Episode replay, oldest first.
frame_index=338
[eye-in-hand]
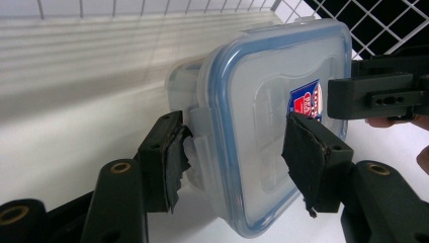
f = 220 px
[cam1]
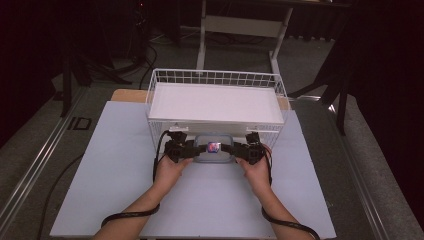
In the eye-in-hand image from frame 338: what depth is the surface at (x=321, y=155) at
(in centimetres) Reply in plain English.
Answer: Around 7.3 cm.
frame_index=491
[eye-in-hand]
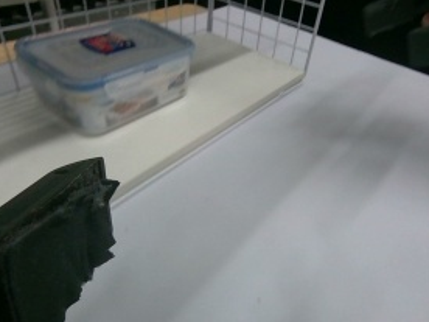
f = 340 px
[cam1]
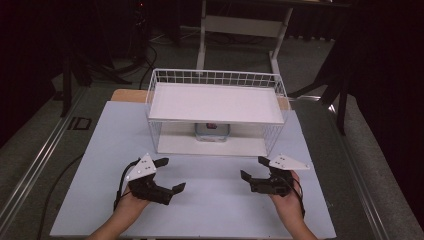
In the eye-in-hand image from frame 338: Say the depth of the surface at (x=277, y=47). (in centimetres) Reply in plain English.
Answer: Estimated at 9.3 cm.
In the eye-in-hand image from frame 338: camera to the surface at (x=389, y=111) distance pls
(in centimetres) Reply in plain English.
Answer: It's about 10.9 cm away.
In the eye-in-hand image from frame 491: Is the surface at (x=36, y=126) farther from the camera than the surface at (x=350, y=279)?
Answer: Yep.
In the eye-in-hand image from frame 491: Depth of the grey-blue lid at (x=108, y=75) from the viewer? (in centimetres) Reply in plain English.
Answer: About 24.6 cm from the camera.
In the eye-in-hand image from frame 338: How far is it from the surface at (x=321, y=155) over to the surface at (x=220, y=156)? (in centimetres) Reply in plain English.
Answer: Estimated: 3.5 cm.
